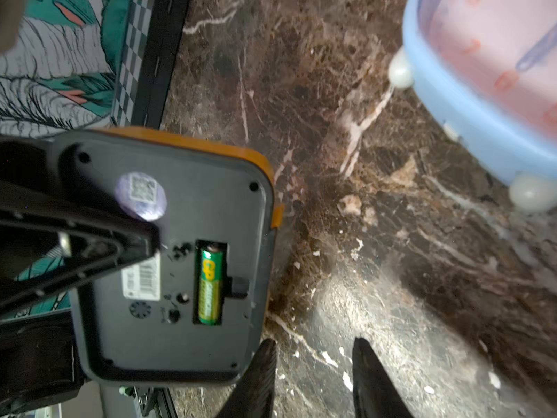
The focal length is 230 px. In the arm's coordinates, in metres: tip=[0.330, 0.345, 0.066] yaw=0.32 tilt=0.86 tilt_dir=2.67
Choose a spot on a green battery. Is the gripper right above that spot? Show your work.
Green battery: pixel (211, 279)
Where the gripper would land: (369, 317)
Gap right in the image ≈ -0.065 m
Gap up in the image ≈ 0.020 m
Image right, in the arm's axes = (cos(yaw), sin(yaw)) = (cos(0.32), sin(0.32)) = (0.949, 0.315)
Image up, in the arm's axes = (-sin(yaw), cos(yaw)) = (-0.315, 0.949)
Move = gap right × image right + gap up × image up = -0.065 × (0.949, 0.315) + 0.020 × (-0.315, 0.949) = (-0.068, -0.001) m
Target = tip + move = (0.330, 0.345) + (-0.068, -0.001) = (0.262, 0.344) m
Length of the move = √((-0.068)² + (-0.001)²) = 0.068 m
Lined up (within 0.02 m)? 0.068 ≥ 0.02, so no
